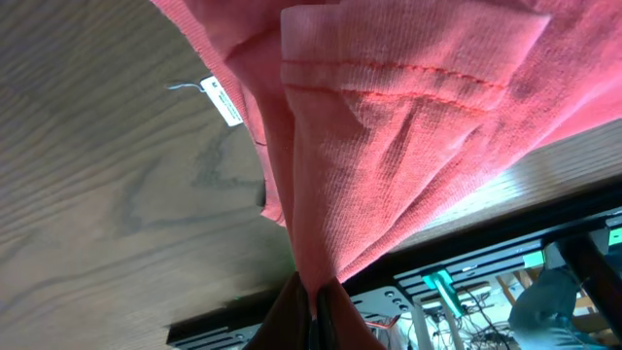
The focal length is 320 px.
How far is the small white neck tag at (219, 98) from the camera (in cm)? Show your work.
Actual span ≈ 3.1 cm
Endpoints: (206, 78), (237, 124)
Span in pixels = √((237 − 206)² + (124 − 78)²) = 55 px
Depth = focal length × actual span / span in pixels = 320 × 3.1 / 55 = 18.0 cm
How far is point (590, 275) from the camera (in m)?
0.233
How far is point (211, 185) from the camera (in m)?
0.225
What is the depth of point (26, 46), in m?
0.152
